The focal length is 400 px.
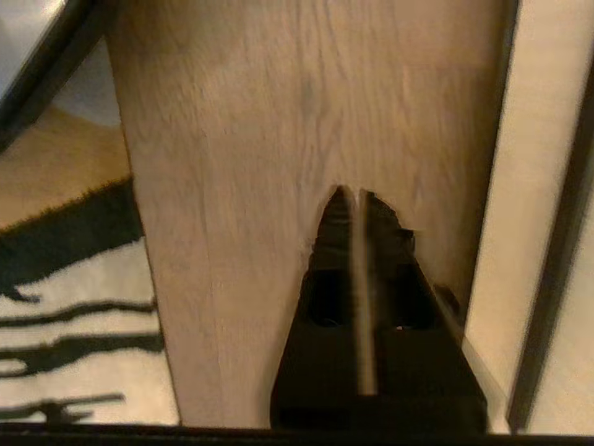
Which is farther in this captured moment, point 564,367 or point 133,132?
point 133,132

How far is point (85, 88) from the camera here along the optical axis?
1.624 ft

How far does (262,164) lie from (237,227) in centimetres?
9.8

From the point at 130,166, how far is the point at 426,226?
1.389 ft

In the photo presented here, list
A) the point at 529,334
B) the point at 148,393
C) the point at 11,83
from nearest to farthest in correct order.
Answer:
the point at 11,83
the point at 529,334
the point at 148,393

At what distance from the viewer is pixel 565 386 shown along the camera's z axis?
0.328 m

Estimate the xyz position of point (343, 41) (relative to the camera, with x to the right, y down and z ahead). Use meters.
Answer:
(0.059, -0.226, 0.494)

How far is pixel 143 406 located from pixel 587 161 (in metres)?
0.702

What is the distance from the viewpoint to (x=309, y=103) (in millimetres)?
518

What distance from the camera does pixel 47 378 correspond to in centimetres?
63.4

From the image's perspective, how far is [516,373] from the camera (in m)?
0.388

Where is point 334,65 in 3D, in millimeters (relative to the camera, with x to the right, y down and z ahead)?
(48, -200, 504)

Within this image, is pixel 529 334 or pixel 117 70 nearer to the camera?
pixel 529 334

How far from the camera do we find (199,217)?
563mm

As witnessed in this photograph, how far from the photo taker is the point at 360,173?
55.5cm

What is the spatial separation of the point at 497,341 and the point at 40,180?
597 mm

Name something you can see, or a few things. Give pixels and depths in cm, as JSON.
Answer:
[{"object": "striped rug", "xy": [32, 322], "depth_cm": 59.8}]

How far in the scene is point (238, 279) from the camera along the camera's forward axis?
23.66 inches
